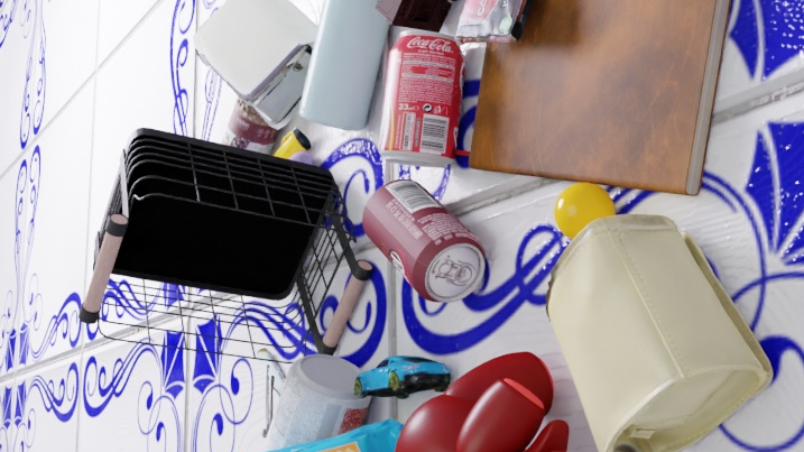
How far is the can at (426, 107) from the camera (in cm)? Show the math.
Edge pixels: (426, 31), (415, 166)
Real span ~ 11.1 cm
Span in pixels = sqrt((426 - 415)**2 + (166 - 31)**2) = 135 px
Focal length ~ 1030 px
Distance = focal length * real span / span in pixels = 1030 * 11.1 / 135 = 84.7 cm
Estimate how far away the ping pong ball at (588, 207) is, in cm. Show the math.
Edge pixels: (555, 223), (608, 193)
Real span ~ 4.1 cm
Span in pixels = sqrt((608 - 555)**2 + (223 - 193)**2) = 61 px
Distance = focal length * real span / span in pixels = 1030 * 4.1 / 61 = 69.2 cm
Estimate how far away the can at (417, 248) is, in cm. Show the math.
Edge pixels: (378, 189), (472, 293)
Real span ~ 11.3 cm
Span in pixels = sqrt((472 - 378)**2 + (293 - 189)**2) = 140 px
Distance = focal length * real span / span in pixels = 1030 * 11.3 / 140 = 83.1 cm
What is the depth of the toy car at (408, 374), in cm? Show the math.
Edge pixels: (357, 375), (451, 380)
Real span ~ 7.8 cm
Span in pixels = sqrt((451 - 357)**2 + (380 - 375)**2) = 94 px
Distance = focal length * real span / span in pixels = 1030 * 7.8 / 94 = 85.5 cm
